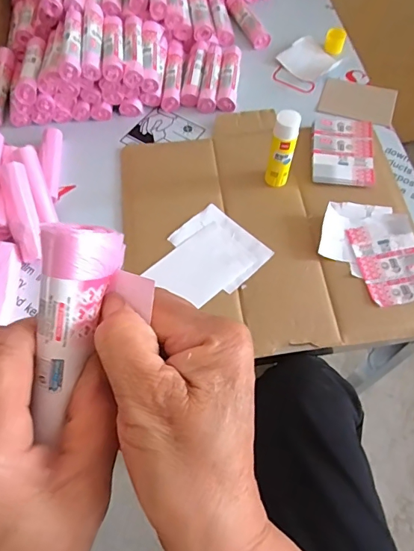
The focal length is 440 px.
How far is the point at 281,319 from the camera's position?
0.50m

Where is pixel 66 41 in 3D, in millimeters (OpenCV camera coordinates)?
(-184, -308, 577)

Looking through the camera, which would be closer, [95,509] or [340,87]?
[95,509]

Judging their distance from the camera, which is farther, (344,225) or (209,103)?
(209,103)

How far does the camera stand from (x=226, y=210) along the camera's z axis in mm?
577

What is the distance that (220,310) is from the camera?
50.4 cm

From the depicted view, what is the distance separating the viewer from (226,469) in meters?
0.15

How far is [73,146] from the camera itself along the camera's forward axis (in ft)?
2.17

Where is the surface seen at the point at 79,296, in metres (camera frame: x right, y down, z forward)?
(-0.050, 0.008, 0.171)

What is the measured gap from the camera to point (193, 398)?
156 millimetres

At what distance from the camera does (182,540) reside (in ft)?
0.49

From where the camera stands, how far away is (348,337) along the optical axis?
48.9 centimetres

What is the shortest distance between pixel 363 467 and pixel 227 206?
341 millimetres

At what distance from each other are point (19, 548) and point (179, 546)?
0.178 feet

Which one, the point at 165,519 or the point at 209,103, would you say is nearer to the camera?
the point at 165,519

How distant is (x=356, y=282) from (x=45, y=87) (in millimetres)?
489

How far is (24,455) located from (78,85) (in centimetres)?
58.1

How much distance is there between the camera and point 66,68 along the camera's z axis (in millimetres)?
560

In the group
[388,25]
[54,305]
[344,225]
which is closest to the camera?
[54,305]

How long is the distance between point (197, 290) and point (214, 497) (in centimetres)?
36.7

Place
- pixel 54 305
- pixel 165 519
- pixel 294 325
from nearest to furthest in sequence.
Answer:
pixel 165 519
pixel 54 305
pixel 294 325

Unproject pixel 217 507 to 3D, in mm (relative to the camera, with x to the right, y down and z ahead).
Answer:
(3, 80, 151)

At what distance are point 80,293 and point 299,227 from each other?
426mm
